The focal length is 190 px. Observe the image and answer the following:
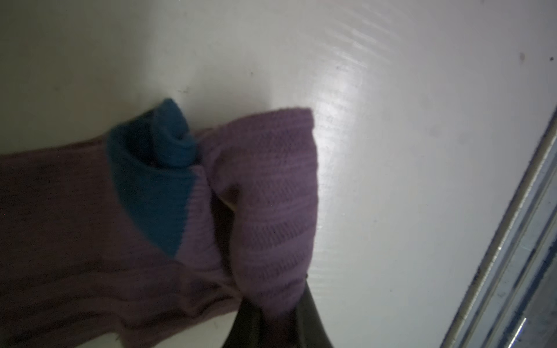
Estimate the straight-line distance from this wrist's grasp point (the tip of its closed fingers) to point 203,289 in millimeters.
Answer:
37

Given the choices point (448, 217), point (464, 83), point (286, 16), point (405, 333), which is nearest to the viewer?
point (286, 16)

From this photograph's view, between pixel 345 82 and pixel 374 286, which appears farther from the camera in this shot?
pixel 374 286

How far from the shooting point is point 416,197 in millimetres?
119

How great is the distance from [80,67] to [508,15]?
0.662 feet

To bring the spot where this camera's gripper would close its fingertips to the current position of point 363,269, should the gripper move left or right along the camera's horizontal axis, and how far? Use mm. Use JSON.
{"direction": "right", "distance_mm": 55}

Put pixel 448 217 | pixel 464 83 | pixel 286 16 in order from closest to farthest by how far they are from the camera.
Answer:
1. pixel 286 16
2. pixel 464 83
3. pixel 448 217

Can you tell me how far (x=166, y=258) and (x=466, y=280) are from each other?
0.211 meters

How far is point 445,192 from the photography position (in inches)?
4.86

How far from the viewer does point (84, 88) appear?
2.84 inches

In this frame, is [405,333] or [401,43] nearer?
[401,43]

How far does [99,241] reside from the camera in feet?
0.259

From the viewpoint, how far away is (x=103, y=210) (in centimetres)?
7.7

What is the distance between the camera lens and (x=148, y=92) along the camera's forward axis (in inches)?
3.03

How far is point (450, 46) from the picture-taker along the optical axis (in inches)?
3.93

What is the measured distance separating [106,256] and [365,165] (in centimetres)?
12.7

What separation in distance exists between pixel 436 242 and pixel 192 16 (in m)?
0.183

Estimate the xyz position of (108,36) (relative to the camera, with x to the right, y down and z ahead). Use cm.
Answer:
(-6.2, -4.7, 7.0)

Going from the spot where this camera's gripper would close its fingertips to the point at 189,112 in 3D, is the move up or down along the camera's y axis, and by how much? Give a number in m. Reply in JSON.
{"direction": "up", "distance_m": 0.075}

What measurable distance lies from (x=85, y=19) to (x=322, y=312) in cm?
17.5

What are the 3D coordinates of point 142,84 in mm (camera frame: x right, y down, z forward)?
(-53, -33, 76)

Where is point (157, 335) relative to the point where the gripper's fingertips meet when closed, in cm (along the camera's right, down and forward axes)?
(-5.9, 2.4, 0.1)

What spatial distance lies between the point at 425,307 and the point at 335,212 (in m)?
0.116

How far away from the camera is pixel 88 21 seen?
68 mm

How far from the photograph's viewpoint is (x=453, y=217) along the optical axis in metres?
0.131

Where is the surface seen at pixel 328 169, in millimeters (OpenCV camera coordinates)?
(26, -2, 101)

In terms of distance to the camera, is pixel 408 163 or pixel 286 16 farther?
pixel 408 163
